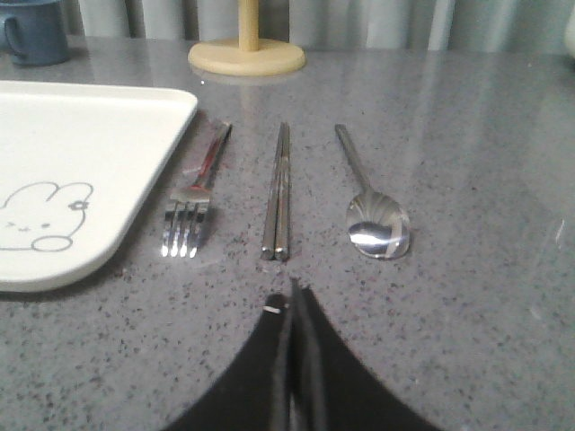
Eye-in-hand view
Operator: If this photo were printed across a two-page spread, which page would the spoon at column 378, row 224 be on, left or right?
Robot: Right.
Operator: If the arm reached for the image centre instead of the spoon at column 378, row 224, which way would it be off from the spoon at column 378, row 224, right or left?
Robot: Left.
